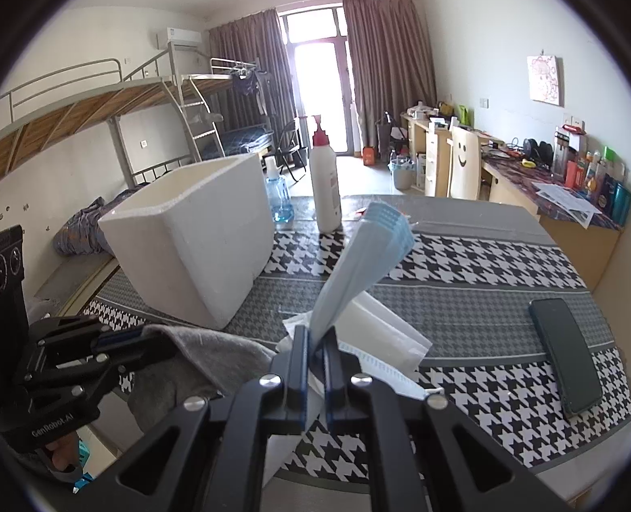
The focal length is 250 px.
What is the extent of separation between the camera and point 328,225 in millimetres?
417

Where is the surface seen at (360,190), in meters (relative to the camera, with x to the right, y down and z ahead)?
(0.482, -0.708, 2.559)

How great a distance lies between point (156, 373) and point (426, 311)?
0.270m

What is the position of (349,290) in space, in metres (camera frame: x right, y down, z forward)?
(0.016, 0.016, 0.113)

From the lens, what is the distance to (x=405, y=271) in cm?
32.1

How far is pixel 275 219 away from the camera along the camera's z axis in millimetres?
487

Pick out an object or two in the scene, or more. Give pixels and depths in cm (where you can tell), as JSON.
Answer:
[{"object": "black phone", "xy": [566, 353]}, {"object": "white pump bottle", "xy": [325, 184], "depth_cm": 37.7}, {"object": "light blue face mask", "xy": [362, 261], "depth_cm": 11.5}, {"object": "blue bottle", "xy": [279, 196], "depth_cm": 45.9}]

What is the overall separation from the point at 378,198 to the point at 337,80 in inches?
142.86

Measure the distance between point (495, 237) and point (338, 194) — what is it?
296 millimetres

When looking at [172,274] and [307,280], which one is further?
[307,280]

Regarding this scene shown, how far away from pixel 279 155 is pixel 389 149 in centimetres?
144.1

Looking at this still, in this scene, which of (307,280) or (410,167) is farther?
(410,167)

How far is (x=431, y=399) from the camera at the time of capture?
0.063 m

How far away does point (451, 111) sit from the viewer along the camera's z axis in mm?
2198

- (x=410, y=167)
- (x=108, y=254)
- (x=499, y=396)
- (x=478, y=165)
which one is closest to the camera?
(x=499, y=396)

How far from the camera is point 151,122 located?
218.6 centimetres

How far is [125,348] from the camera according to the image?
3.95 inches

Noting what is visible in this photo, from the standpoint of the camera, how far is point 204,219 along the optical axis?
9.06 inches
